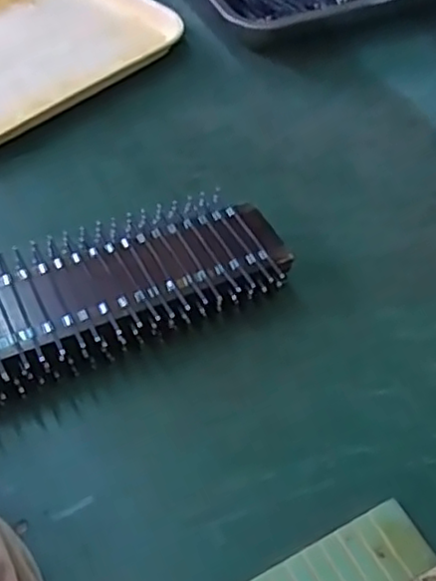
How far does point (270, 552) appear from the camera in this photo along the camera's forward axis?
37.7 cm

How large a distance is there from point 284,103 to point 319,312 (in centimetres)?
26.1

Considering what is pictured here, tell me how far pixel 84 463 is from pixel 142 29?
0.464 m

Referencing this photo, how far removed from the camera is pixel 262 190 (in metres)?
0.572

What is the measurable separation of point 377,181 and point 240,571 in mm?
359

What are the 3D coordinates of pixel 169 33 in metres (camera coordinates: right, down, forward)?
(-0.048, -0.255, 0.674)

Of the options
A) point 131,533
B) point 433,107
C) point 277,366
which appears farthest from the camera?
point 433,107

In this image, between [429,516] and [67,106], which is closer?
[429,516]

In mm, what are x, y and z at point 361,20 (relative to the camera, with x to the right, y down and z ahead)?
(156, -291, 727)

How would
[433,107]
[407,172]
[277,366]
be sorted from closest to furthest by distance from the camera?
[277,366] → [407,172] → [433,107]

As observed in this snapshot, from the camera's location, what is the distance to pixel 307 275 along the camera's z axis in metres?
0.511

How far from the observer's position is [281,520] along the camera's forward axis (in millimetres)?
390

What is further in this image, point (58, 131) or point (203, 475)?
point (58, 131)

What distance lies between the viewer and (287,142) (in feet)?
2.025

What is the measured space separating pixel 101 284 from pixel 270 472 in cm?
16.6

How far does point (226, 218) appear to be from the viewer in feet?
1.627

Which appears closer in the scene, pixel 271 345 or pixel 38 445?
pixel 38 445

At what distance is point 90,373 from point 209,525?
0.408ft

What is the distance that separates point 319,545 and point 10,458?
195mm

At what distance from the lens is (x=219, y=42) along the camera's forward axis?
692mm

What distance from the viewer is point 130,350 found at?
45.0cm

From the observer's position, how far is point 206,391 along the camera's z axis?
1.456ft

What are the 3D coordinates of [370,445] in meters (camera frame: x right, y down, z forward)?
(0.099, 0.101, 0.425)
